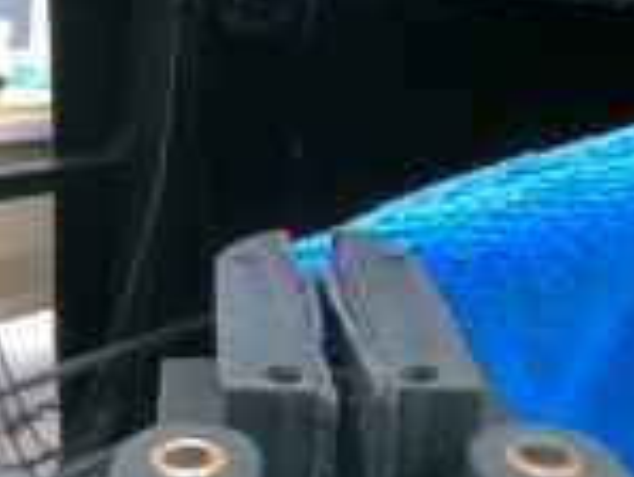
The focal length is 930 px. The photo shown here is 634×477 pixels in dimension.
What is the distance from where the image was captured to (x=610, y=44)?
1.14 metres

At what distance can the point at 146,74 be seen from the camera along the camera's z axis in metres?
1.36

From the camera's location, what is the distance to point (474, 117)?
1.26 metres

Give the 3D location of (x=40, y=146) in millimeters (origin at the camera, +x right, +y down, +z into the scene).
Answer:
(-497, -164, 1618)

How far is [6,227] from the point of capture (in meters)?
1.62

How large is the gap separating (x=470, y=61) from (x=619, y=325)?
111.1 cm

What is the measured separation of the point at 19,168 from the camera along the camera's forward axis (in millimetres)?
1235

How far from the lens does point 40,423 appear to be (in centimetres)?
193.3

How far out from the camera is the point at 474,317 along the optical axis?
14.3 cm

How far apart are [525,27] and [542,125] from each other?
0.407ft

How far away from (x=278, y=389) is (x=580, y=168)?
0.10 metres

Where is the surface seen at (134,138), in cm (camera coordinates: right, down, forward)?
(-28.1, -15.2, 139.2)

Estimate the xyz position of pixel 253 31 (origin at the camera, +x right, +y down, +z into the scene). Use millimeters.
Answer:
(-101, -315, 1420)

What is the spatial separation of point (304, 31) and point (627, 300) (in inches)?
49.99

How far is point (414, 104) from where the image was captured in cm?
131.7

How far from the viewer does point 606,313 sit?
0.570ft

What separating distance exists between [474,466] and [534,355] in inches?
3.58

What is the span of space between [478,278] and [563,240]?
0.02 meters
